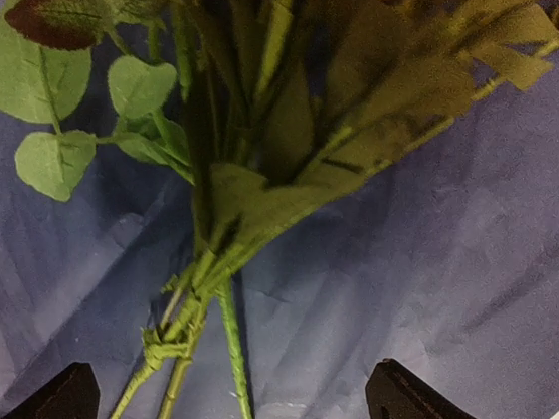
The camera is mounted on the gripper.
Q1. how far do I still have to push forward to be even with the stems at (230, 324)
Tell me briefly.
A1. Roughly 4.8 cm.

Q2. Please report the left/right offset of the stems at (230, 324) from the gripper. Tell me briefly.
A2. 0.3 cm left, approximately.

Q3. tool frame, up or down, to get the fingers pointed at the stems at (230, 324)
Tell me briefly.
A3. Go down.

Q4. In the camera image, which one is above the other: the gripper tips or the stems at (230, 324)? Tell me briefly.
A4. In the camera image, the stems at (230, 324) is above the gripper tips.

